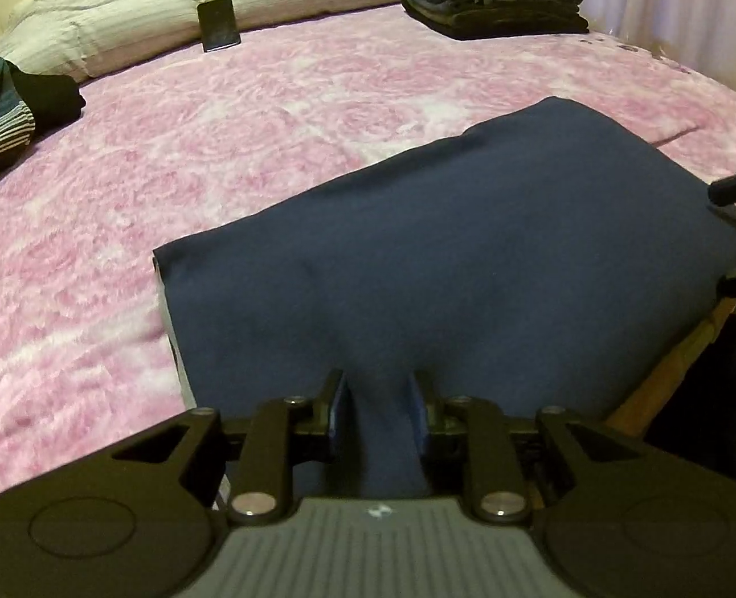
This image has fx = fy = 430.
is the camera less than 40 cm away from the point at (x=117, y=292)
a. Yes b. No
a
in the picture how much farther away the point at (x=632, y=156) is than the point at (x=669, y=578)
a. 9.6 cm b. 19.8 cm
b
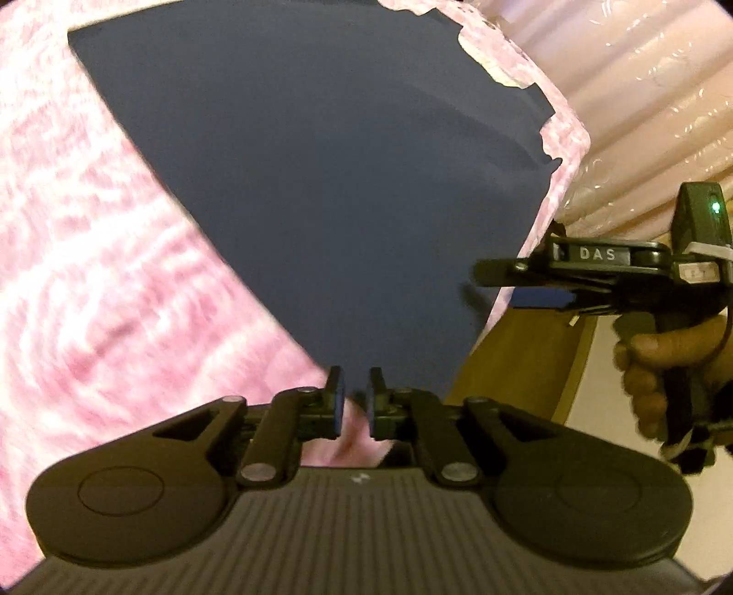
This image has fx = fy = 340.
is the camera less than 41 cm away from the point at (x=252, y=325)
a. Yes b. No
a
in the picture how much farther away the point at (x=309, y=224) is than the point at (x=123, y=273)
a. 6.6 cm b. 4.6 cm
a
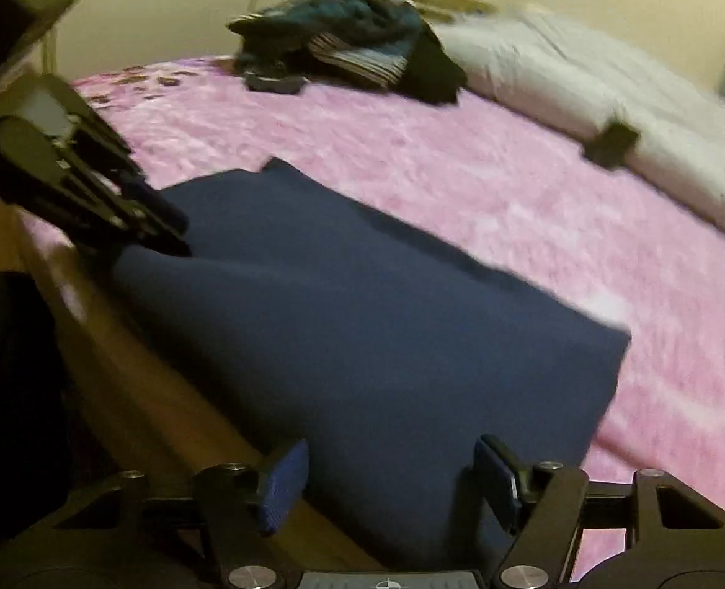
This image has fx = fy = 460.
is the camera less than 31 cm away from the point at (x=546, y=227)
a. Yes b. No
b
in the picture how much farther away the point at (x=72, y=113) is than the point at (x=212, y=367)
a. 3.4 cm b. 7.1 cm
a
